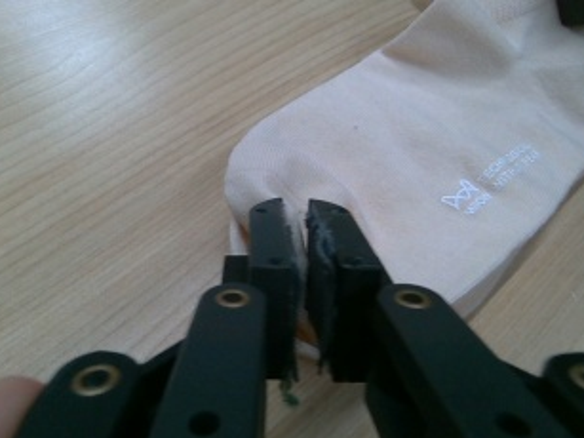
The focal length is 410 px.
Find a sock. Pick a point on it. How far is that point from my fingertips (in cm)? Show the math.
Where the fingertips would meet: at (290, 256), depth ≈ 11.4 cm
Sock: at (446, 139), depth ≈ 14.5 cm
Forward = object depth - fingertip depth = 14.5 - 11.4 = 3.1 cm
Right of the fingertips ≈ 5.8 cm
Down from the fingertips ≈ -3.9 cm
Straight-line distance = √(forward² + right² + down²) = √(3.1² + 5.8² + (-3.9)²) = 7.6 cm
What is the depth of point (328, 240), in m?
0.088
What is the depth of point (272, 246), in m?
0.086
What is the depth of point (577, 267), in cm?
13.1
